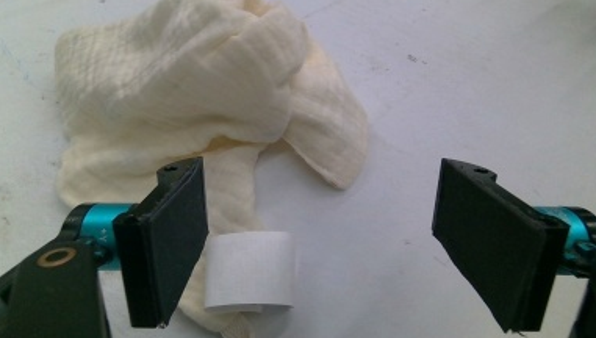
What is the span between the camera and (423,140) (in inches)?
8.36

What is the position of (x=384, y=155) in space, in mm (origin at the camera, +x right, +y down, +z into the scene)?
(51, -8, 203)

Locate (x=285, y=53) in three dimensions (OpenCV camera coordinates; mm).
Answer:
(-6, -50, 147)

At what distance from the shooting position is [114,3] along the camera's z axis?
0.305m

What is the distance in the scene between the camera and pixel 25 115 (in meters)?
0.212

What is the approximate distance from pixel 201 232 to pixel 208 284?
0.053 metres

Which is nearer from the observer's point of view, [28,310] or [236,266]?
[28,310]

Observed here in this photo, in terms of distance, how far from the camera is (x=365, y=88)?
24.1cm

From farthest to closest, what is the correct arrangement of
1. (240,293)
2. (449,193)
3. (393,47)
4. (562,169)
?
(393,47) → (562,169) → (240,293) → (449,193)

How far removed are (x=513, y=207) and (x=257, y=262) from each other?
0.317ft

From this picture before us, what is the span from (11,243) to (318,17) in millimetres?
271

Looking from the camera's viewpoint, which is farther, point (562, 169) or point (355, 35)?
point (355, 35)

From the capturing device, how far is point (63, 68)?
19.3 cm

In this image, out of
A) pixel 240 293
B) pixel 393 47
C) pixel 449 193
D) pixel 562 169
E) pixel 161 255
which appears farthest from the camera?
pixel 393 47

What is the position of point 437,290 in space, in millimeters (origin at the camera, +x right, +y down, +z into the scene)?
(63, 55, 155)

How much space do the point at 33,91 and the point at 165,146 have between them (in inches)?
5.42

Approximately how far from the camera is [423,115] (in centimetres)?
22.6

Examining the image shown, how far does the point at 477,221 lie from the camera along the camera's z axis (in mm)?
83

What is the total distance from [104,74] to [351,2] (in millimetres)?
239

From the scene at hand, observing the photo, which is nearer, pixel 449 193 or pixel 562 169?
pixel 449 193

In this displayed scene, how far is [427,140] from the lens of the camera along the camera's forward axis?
212 mm

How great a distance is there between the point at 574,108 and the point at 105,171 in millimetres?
300

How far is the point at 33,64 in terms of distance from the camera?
245 millimetres
